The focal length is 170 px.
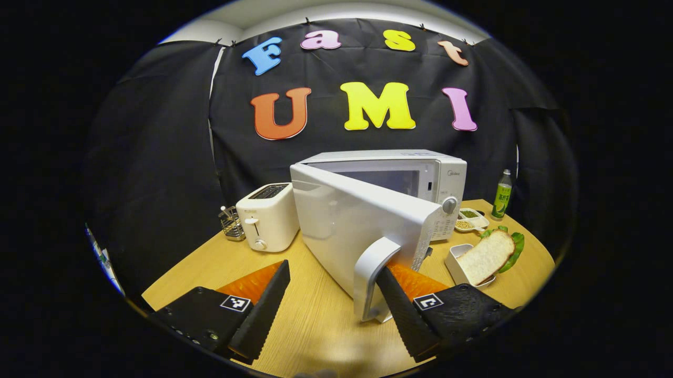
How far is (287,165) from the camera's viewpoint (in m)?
0.736

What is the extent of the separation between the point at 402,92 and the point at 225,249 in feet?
3.281

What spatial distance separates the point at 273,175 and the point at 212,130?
18.46 inches

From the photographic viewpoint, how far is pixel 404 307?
0.069 meters

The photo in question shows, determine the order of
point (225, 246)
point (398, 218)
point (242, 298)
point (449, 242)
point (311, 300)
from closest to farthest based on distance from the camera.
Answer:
point (242, 298), point (398, 218), point (311, 300), point (449, 242), point (225, 246)

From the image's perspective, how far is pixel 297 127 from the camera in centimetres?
69.2

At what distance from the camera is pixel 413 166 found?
13.27 inches

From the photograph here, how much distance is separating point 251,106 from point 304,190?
69.3cm

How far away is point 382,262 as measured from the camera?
0.391 ft

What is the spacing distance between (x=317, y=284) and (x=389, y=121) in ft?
2.413

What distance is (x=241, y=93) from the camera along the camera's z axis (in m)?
0.629

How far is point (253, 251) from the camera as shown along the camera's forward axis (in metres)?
0.402

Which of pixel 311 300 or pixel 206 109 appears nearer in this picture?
pixel 311 300

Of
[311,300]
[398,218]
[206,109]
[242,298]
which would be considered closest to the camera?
[242,298]

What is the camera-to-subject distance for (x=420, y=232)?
0.349 feet

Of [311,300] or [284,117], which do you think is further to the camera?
[284,117]

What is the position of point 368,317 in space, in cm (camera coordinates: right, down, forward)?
(4.1, 17.6, 14.8)

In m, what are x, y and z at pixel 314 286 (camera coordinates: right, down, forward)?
(-0.041, 0.214, 0.285)

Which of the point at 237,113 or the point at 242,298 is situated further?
the point at 237,113

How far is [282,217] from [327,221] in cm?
19.6

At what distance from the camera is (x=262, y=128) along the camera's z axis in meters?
0.690

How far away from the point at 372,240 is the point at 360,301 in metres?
0.077

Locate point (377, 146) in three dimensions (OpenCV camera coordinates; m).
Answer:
(0.184, -0.227, 0.700)
